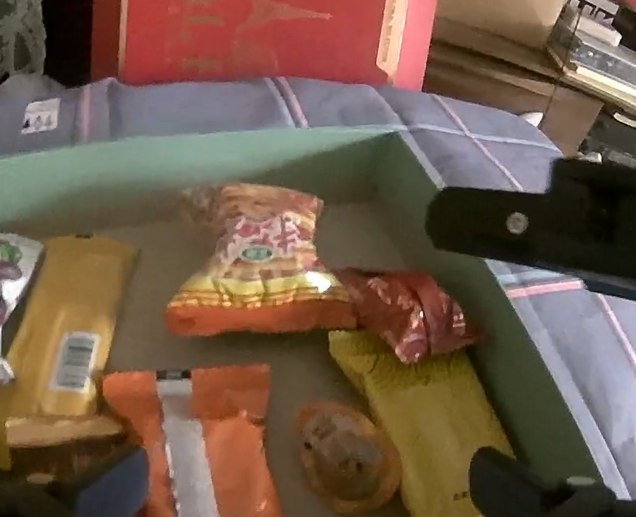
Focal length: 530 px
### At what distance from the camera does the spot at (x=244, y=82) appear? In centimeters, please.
42.3cm.

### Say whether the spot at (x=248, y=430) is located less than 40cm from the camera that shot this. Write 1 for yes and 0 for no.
1

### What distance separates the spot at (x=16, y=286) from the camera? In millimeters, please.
I'd say 215mm.

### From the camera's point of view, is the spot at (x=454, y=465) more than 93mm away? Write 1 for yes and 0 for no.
1

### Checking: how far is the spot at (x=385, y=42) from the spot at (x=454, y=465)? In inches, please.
roughly 16.9in

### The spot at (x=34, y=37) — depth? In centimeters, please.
The depth is 67.5cm.

